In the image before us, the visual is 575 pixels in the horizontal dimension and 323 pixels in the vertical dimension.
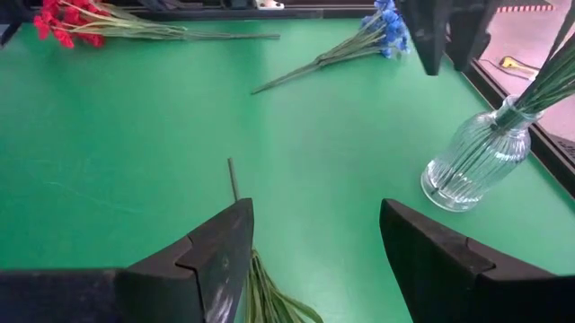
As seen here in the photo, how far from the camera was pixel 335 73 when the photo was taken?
1.503ft

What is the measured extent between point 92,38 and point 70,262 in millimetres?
345

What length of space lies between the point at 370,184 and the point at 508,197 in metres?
0.163

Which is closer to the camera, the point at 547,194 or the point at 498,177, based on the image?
the point at 498,177

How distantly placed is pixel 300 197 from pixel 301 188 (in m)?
0.012

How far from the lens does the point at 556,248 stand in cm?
29.9

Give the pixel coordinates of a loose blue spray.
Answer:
(382,28)

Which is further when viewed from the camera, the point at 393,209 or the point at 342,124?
the point at 342,124

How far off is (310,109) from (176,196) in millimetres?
207

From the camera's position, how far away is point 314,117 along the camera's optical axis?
392 mm

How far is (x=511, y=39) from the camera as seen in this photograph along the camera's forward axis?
88.18 inches

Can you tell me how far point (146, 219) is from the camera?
28.4 centimetres

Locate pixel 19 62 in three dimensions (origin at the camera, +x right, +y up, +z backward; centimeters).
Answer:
(-39.0, 14.3, -41.2)

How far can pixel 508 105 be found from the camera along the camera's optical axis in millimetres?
240

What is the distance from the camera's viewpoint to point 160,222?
0.283 meters

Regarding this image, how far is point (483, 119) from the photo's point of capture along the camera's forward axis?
0.859 feet

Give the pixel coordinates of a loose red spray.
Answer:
(67, 22)

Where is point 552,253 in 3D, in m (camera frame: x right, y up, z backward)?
(0.269, -0.094, -0.295)

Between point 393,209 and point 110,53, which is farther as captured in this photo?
point 110,53

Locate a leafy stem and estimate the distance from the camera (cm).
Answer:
[235,183], 31.7 cm
